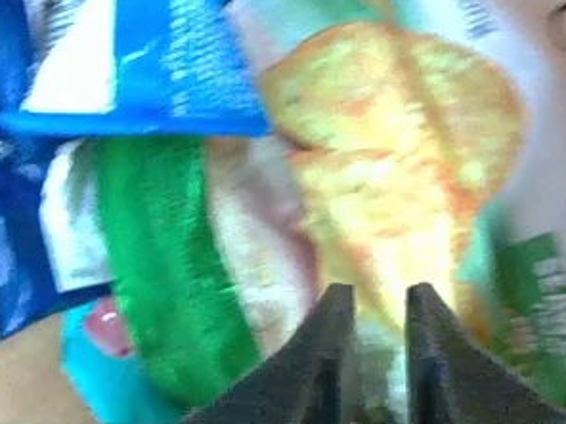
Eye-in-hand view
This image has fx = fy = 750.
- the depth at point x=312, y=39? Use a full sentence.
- The camera depth at point x=312, y=39 is 20.3 centimeters.
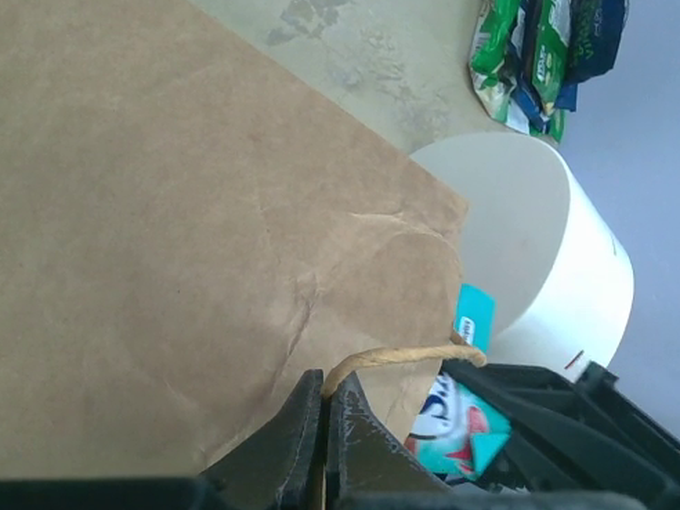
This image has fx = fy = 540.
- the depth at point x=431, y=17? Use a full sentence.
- The camera depth at point x=431, y=17 is 64.1 centimeters.
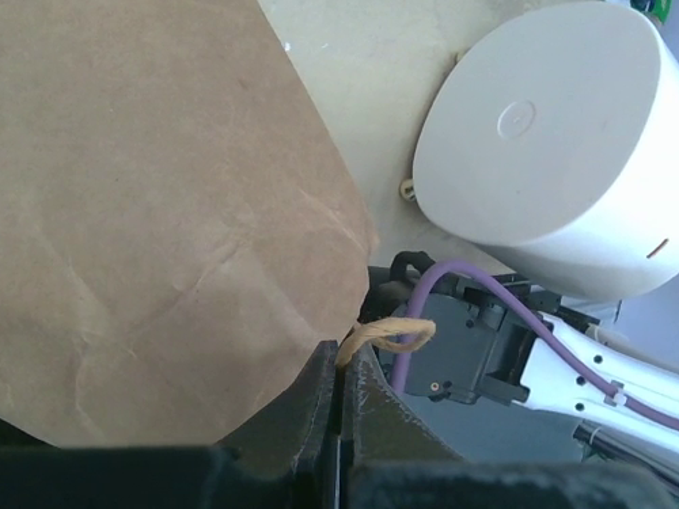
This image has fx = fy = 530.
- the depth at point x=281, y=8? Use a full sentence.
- The camera depth at point x=281, y=8 is 45.1 centimeters.
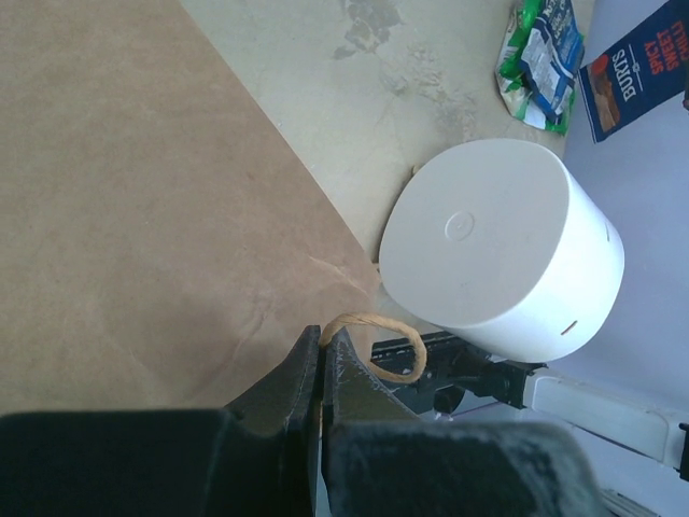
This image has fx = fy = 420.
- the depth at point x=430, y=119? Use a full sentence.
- The camera depth at point x=430, y=119 is 59.1 centimeters.
